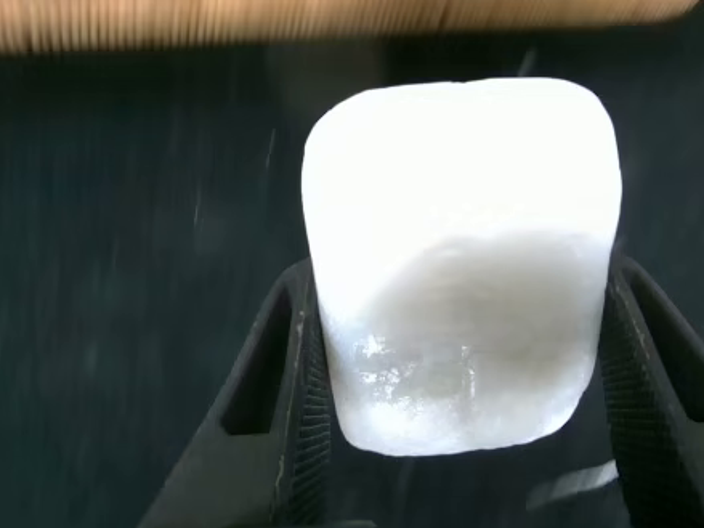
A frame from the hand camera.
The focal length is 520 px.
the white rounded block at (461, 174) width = 6 cm.
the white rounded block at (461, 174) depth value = 9 cm.
